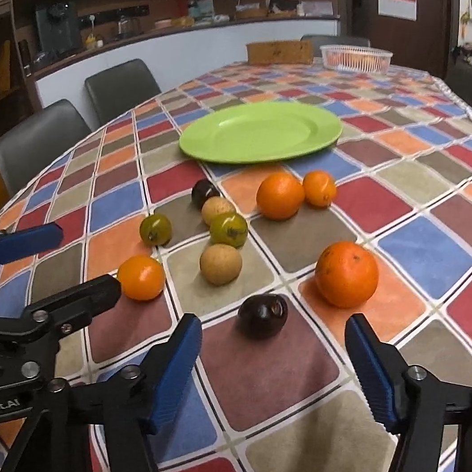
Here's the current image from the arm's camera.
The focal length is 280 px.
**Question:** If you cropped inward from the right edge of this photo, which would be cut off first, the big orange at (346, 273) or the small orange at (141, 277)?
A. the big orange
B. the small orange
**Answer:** A. the big orange

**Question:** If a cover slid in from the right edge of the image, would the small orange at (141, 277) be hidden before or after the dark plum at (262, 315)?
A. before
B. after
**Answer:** B. after

